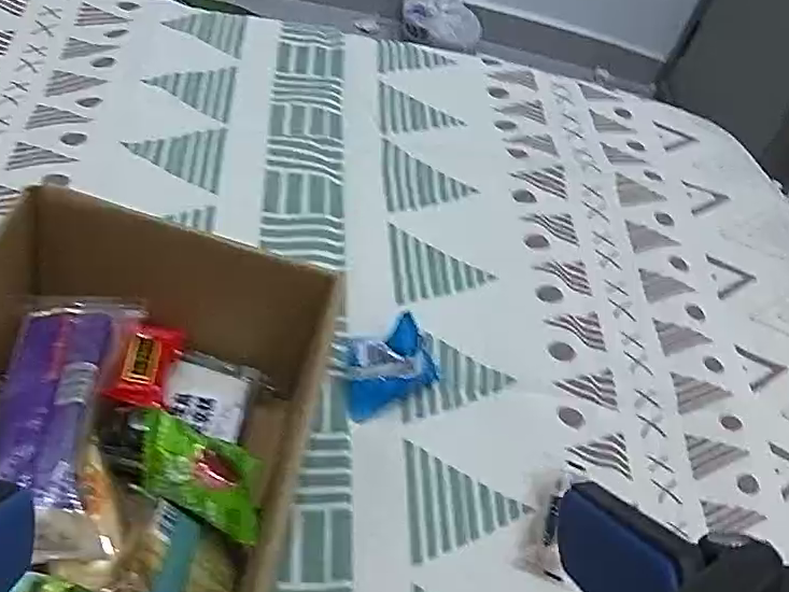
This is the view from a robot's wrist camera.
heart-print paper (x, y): Not found.
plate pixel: Not found.
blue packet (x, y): <385, 364>
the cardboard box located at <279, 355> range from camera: 39.1cm.
